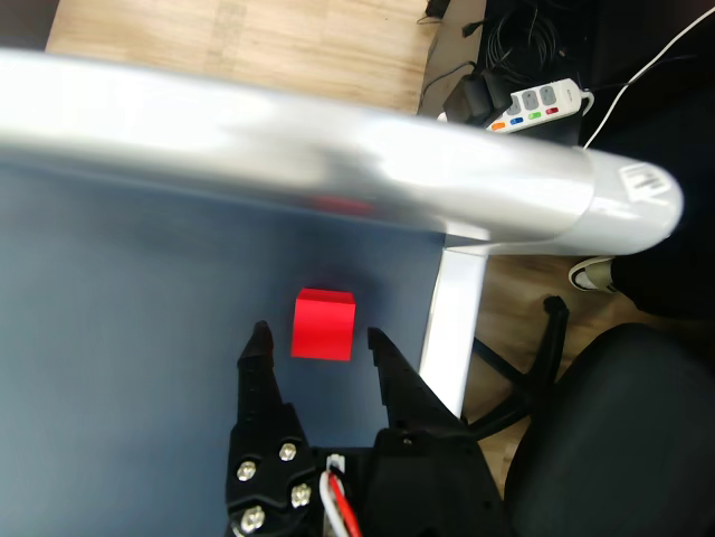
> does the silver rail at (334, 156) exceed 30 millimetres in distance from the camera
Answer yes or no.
yes
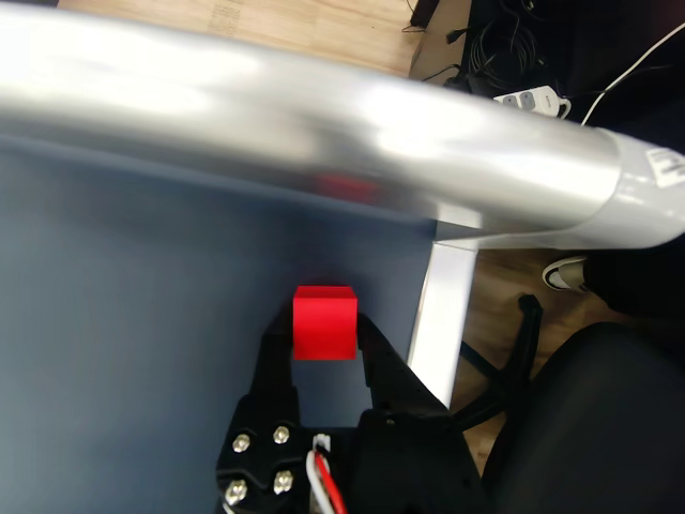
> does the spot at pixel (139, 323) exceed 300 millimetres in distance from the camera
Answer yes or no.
no
